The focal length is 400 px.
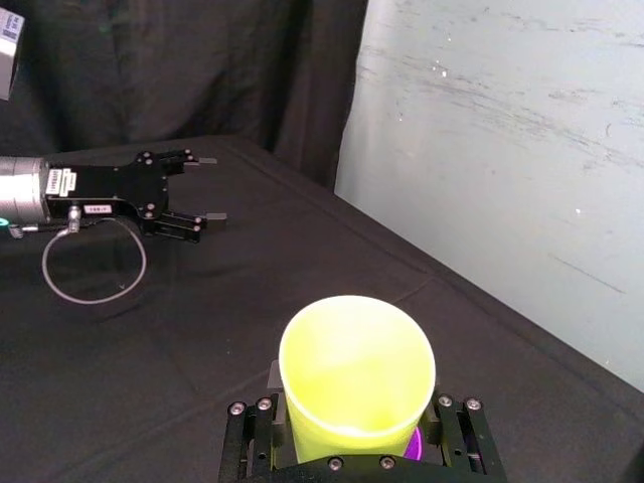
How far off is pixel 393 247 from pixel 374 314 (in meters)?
0.389

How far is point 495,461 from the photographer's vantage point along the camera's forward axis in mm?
135

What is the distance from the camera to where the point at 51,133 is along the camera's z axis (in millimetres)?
692

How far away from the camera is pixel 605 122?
559mm

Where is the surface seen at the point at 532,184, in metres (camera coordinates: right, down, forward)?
(0.348, -0.107, 0.663)

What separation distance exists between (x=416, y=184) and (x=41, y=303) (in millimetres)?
705

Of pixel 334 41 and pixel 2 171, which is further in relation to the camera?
pixel 334 41

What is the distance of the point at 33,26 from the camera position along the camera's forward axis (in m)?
0.600

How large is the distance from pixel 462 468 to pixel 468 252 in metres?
0.714

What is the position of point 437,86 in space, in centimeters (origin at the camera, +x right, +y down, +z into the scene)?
(21.6, -31.4, 76.5)

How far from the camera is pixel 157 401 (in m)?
0.319

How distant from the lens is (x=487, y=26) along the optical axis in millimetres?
660

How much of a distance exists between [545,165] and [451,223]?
22.2 centimetres

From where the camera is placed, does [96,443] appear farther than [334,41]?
No

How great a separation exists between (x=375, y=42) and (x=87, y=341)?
31.57 inches

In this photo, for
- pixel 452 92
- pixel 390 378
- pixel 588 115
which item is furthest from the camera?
pixel 452 92

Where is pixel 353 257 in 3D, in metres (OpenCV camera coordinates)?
(0.036, 0.012, 0.522)

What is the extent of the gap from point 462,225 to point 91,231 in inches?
25.48

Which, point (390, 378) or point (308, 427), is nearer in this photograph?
point (308, 427)

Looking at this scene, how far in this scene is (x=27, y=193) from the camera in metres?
0.318

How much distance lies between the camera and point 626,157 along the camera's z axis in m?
0.550

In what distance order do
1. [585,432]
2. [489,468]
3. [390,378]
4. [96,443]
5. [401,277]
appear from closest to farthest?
[489,468]
[390,378]
[96,443]
[585,432]
[401,277]

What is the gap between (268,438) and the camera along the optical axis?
14.3cm
